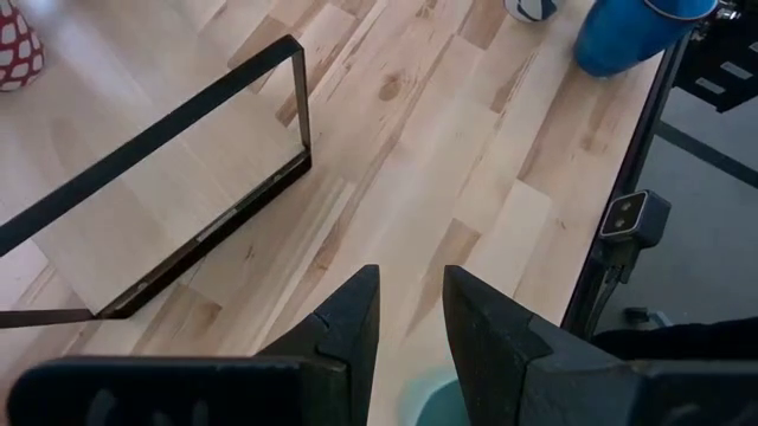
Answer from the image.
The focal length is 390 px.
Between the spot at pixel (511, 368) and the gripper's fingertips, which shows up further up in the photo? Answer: the gripper's fingertips
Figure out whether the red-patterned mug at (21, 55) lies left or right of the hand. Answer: left
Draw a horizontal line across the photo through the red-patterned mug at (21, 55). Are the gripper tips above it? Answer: no
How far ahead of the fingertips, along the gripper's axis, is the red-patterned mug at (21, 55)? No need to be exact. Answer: around 21cm
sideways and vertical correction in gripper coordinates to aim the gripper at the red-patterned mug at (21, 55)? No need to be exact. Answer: 28cm left and 7cm up
